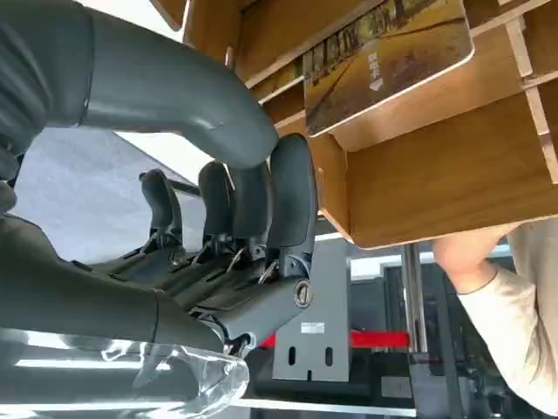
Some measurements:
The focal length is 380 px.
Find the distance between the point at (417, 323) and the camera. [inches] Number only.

48.6

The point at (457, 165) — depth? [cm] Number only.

18.3

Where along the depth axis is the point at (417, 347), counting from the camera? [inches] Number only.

47.4

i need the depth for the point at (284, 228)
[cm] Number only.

13.8

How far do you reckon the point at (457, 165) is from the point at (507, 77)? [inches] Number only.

1.7

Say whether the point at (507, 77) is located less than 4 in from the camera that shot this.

No.

